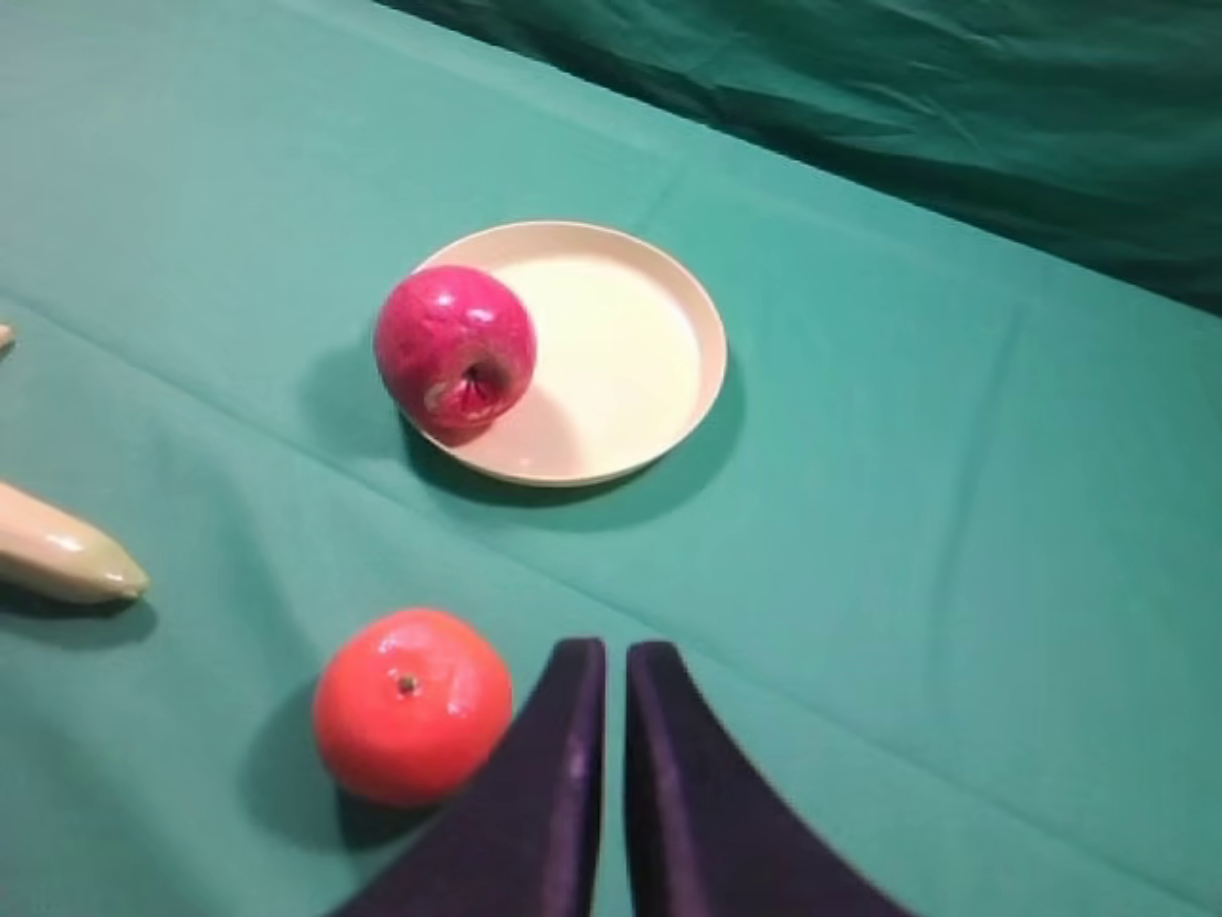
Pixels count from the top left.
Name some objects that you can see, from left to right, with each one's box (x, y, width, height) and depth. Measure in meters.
pale yellow banana: [0, 483, 149, 121]; 0.400 m
red tomato: [313, 608, 199, 198]; 0.351 m
dark pink apple: [374, 266, 163, 164]; 0.421 m
cream shallow bowl: [418, 222, 309, 265]; 0.528 m

